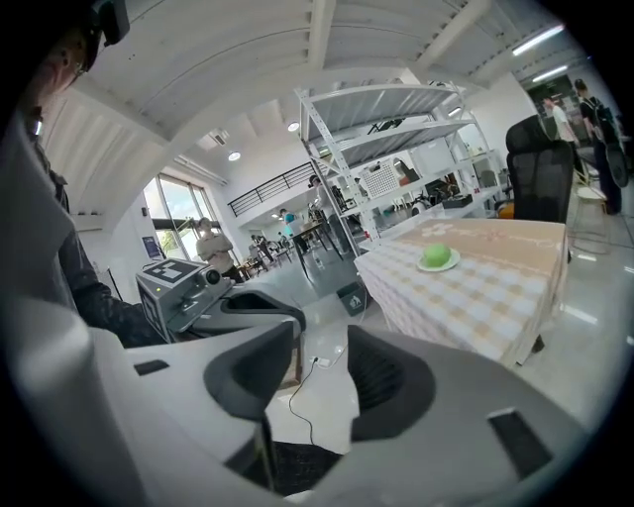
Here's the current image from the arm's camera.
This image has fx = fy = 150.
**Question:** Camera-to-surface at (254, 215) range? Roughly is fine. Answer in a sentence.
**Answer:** The distance from the camera to the surface at (254, 215) comes out to 6.4 m.

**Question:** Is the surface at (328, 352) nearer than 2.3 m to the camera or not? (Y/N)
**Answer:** Y

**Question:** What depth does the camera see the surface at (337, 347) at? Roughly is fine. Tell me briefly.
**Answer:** The depth at the surface at (337, 347) is 1.2 m.

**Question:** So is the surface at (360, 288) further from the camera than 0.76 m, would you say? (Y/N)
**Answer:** Y

